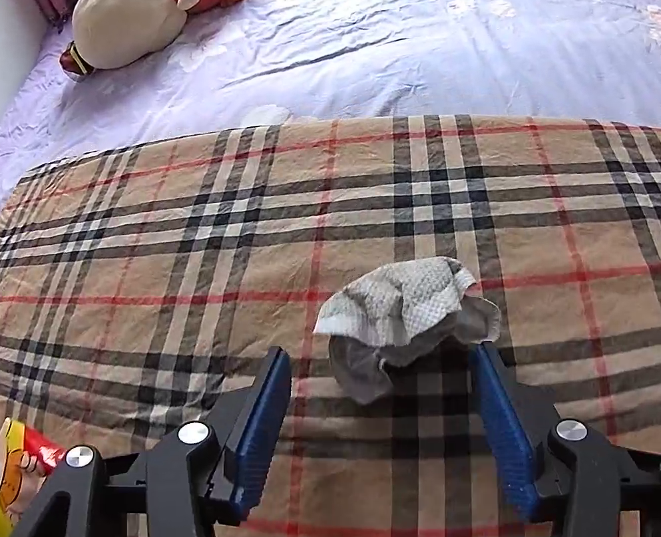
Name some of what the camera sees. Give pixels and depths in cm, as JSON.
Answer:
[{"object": "purple sheet", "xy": [452, 10], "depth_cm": 64.9}, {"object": "crumpled grey-white tissue", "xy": [405, 321], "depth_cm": 11.5}, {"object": "plaid cloth", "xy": [118, 291], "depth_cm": 18.2}]

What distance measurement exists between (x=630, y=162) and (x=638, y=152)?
0.44 inches

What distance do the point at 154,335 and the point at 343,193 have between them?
104 mm

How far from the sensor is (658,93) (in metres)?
0.45

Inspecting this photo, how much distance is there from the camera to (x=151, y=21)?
760 millimetres

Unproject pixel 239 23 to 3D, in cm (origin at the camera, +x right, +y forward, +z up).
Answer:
(-22.2, 79.5, 54.7)

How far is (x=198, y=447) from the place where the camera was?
7.5cm

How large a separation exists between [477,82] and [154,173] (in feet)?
1.62

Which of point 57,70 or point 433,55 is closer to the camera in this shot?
point 433,55

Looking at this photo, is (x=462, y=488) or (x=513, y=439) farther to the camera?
(x=462, y=488)

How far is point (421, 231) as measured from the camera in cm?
15.9

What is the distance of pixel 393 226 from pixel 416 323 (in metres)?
0.06

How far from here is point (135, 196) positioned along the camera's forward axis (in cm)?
21.9

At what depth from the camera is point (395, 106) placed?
539 mm

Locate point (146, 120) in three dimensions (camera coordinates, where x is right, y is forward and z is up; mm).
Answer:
(-357, 685, 271)

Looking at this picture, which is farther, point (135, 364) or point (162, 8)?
point (162, 8)

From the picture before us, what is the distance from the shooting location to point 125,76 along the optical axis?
813 mm

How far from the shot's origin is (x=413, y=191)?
171 millimetres
